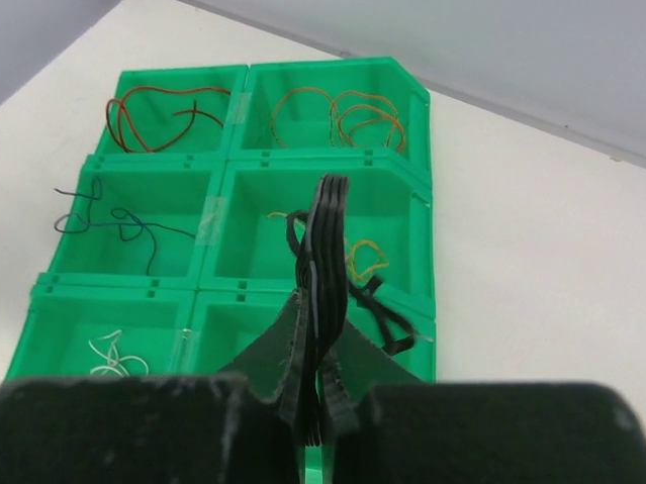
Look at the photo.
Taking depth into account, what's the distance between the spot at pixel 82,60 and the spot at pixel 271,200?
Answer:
41.1 centimeters.
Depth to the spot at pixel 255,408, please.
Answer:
4.0 centimeters.
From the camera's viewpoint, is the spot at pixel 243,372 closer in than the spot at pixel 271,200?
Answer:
Yes.
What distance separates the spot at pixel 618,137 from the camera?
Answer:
43.2 centimeters.
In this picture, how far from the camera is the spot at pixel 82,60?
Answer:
60.6 centimeters.
